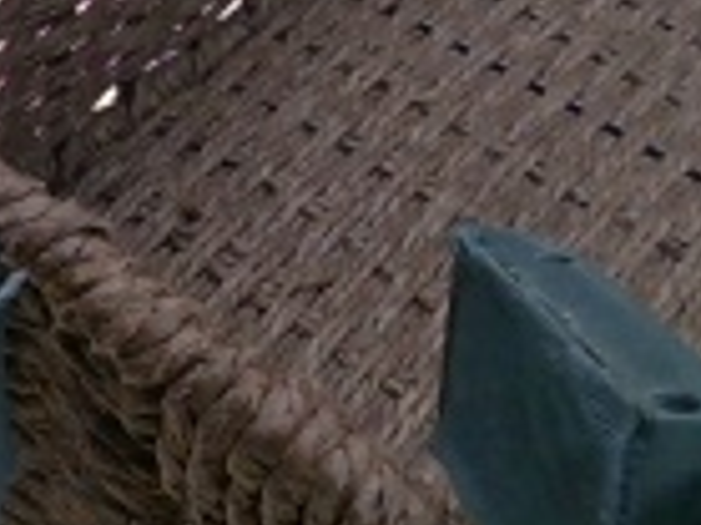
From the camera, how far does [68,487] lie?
15.1cm

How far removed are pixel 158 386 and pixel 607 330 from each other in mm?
39

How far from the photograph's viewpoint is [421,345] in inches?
9.52

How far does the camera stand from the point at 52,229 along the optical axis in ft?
0.34

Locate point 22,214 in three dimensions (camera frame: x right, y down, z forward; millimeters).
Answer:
(-33, -5, 105)

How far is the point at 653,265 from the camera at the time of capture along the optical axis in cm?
26.6

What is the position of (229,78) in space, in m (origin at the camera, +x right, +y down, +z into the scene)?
(-0.031, -0.046, 0.273)

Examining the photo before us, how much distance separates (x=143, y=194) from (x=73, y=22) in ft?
0.14

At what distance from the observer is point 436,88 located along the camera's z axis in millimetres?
286

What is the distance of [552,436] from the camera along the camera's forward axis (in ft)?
0.28

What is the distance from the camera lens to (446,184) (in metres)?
0.27

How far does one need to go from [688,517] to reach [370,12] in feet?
0.77

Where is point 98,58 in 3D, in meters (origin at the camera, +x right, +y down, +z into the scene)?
(-0.057, -0.046, 0.242)

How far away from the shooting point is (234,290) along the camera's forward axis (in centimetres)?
23.9

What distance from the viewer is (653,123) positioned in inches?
11.56
